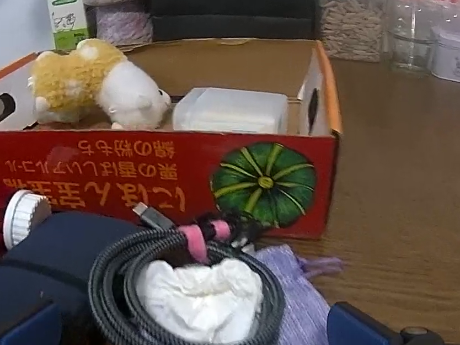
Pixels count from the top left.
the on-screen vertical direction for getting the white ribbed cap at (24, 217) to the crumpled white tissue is down
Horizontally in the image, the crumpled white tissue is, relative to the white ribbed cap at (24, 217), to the right.
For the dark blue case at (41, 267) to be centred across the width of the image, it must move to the right.
